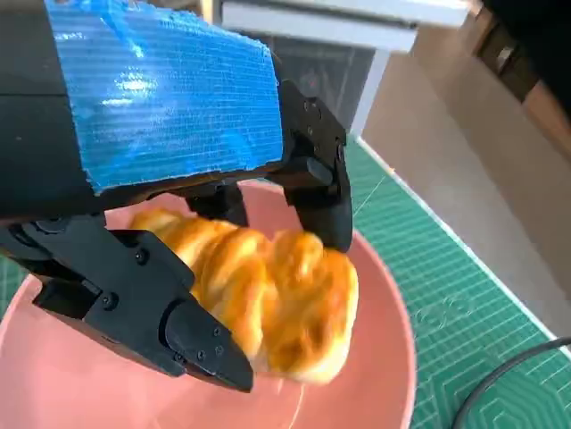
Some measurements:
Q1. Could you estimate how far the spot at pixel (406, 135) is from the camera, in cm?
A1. 183.2 cm

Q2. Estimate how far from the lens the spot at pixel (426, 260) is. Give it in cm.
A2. 34.5 cm

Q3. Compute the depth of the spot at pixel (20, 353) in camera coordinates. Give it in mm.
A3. 148 mm

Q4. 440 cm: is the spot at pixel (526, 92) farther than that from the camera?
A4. no

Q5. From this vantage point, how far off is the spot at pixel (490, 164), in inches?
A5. 69.4 in

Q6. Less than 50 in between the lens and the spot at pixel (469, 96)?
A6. no

